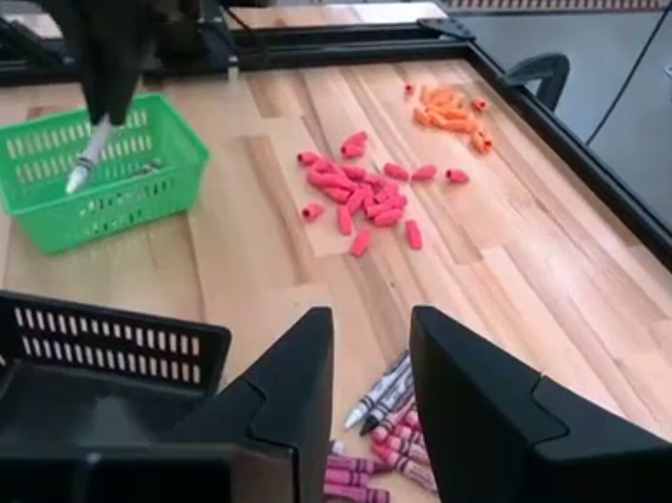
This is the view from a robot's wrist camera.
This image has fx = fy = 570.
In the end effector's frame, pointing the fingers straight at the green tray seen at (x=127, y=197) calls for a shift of 6.4 in left and 2.8 in down.
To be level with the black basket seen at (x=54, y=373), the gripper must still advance 8.1 in.
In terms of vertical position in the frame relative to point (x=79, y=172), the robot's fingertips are further down.
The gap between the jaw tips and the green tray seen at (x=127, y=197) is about 14.2 in.
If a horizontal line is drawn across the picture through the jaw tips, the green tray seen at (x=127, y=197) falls above it.
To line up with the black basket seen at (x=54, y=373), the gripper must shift left.
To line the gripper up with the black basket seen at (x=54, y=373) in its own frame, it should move 7.2 in left and 6.1 in down.
